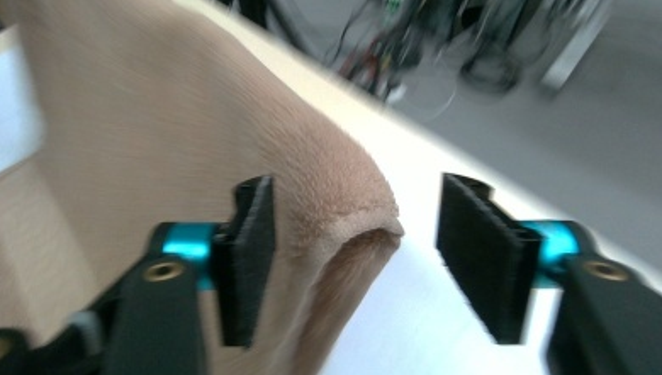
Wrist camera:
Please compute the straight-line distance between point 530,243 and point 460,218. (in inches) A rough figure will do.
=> 1
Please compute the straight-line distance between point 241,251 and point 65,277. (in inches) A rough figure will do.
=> 11
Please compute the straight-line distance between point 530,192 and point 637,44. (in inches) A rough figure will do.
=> 36
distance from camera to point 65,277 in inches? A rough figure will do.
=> 11
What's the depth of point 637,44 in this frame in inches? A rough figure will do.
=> 59
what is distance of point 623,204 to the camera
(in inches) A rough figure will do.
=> 42
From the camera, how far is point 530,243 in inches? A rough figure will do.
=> 3
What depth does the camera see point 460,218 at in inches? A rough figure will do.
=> 4
